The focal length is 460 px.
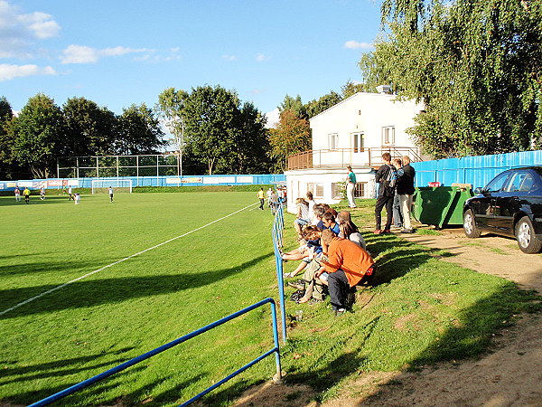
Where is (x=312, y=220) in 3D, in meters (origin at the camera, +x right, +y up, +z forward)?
(1.01, -0.41, 11.20)

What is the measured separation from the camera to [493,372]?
412cm

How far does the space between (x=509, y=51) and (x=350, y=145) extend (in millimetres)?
20811

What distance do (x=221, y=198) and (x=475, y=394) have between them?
154 feet

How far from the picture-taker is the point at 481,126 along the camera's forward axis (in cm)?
1858

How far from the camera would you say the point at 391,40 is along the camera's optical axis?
2773 centimetres

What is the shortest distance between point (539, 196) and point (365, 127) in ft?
94.1

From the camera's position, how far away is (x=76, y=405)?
5.27 meters

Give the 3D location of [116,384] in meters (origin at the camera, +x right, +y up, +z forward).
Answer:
(-1.97, -2.30, 5.81)

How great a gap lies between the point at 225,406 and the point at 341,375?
1233 millimetres

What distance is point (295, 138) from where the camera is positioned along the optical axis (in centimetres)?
7881

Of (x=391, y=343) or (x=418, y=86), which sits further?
(x=418, y=86)

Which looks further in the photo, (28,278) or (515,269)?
(28,278)

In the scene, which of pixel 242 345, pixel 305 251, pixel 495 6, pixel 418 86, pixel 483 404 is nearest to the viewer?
pixel 483 404

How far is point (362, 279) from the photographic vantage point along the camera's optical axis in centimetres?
712

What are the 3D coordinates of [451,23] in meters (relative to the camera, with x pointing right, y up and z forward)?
(6.57, 6.54, 16.69)

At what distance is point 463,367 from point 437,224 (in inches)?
349

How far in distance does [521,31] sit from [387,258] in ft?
37.7

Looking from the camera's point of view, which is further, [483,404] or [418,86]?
[418,86]

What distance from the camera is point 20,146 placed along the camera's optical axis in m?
78.9

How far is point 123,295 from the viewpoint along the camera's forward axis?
390 inches

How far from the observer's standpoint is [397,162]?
37.8 ft

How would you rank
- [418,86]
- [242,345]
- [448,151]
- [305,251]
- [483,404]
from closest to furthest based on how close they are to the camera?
[483,404], [242,345], [305,251], [418,86], [448,151]
